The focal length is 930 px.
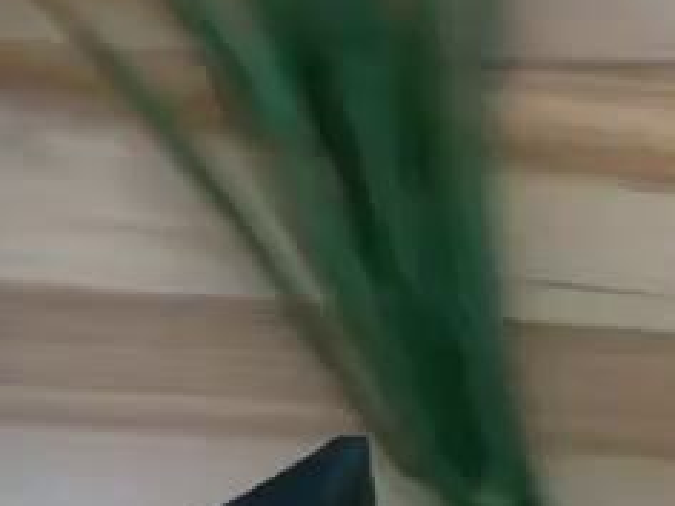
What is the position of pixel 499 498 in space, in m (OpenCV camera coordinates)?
(0.026, 0.040, 0.148)

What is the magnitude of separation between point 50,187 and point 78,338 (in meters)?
0.028

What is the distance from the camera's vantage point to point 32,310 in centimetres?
17.9

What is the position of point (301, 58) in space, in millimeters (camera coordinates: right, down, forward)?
(-5, -34, 172)

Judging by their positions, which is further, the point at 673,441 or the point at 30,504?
the point at 30,504

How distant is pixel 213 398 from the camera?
0.167 meters

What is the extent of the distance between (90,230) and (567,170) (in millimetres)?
86

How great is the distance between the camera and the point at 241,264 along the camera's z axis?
0.557ft

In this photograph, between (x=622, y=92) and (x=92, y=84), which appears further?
(x=92, y=84)

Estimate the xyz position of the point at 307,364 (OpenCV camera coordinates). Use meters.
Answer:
(-0.005, 0.019, 0.163)

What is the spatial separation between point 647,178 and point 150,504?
0.336 feet

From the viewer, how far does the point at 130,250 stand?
0.176 m

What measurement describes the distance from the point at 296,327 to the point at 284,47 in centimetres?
5.0

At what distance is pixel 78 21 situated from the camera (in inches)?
7.34

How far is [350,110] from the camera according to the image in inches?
6.56

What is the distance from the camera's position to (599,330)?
0.151 m

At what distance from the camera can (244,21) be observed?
17.6 cm

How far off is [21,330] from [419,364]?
7.3cm

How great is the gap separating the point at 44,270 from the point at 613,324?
102 mm

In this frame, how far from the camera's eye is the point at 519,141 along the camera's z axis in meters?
0.160
